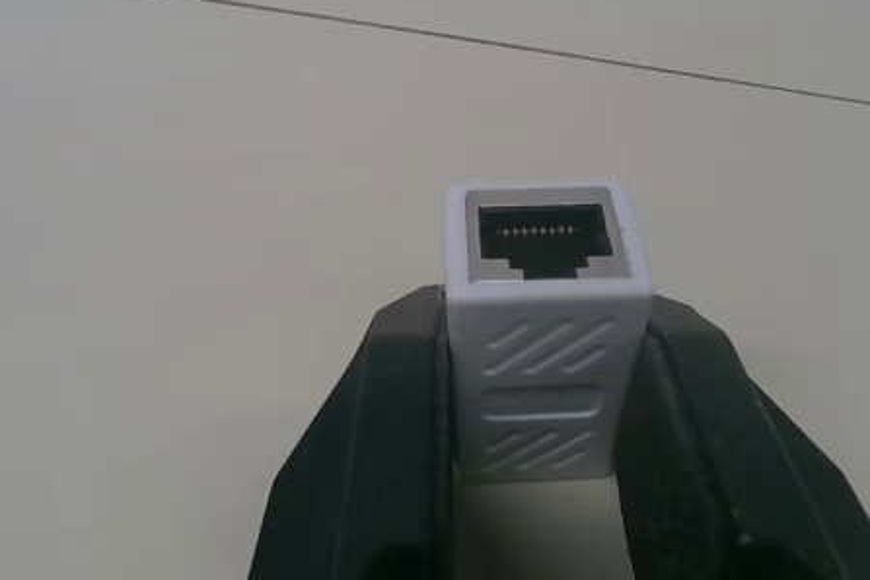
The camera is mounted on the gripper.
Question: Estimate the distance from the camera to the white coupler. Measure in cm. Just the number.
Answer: 7.8

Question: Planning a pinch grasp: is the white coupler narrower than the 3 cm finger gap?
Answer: yes

